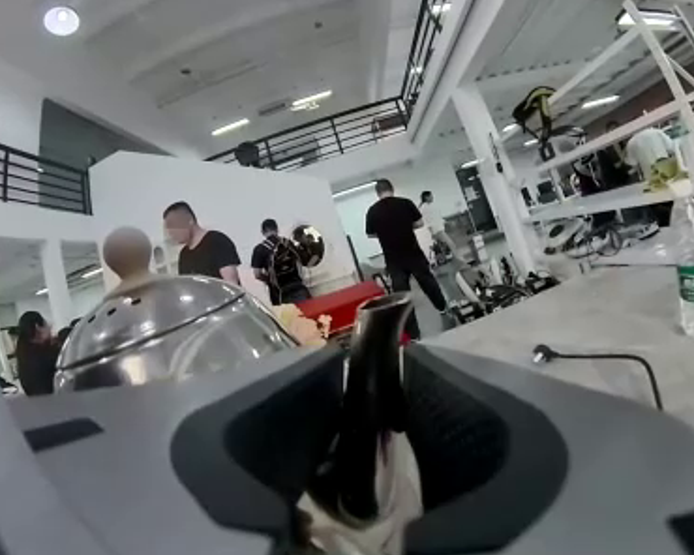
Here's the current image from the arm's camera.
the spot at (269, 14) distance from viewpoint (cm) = 391
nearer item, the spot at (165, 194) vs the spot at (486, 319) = spot at (486, 319)
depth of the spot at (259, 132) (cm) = 783
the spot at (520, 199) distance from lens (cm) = 249
